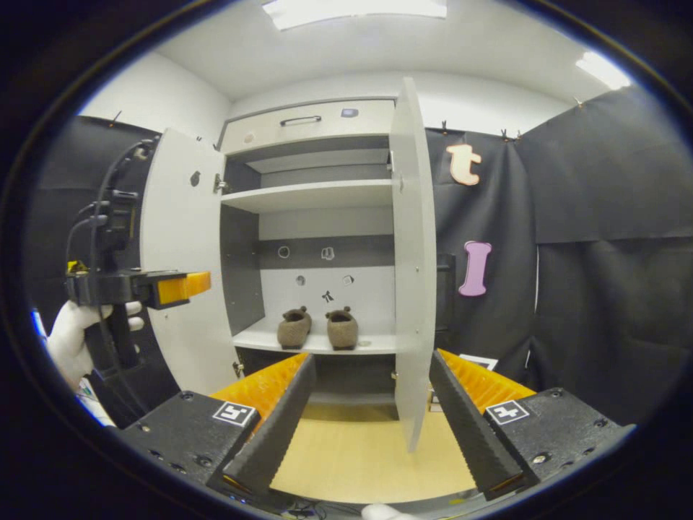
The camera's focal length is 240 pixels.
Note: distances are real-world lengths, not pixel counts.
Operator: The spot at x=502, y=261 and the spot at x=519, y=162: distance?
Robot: I get 29.1 inches.
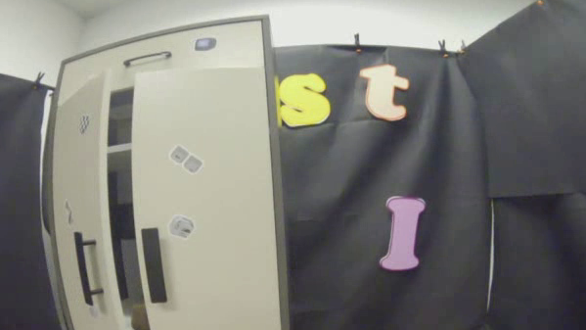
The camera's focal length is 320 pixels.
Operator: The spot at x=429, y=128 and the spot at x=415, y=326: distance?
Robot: I get 35.3 inches.
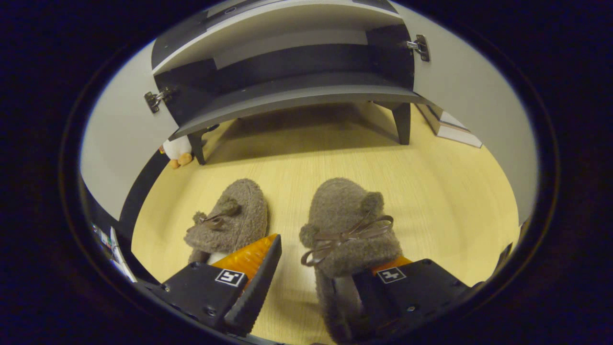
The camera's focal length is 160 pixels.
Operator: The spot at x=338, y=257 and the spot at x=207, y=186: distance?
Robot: I get 11.6 inches.
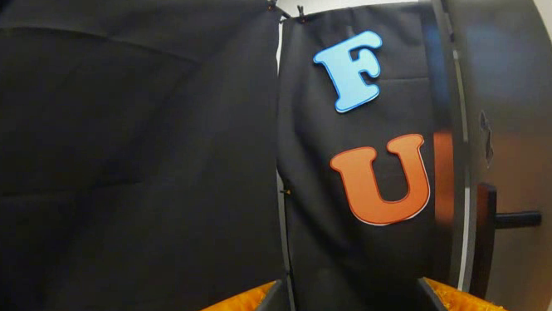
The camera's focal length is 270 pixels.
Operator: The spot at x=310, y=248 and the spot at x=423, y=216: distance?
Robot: I get 16.9 inches.
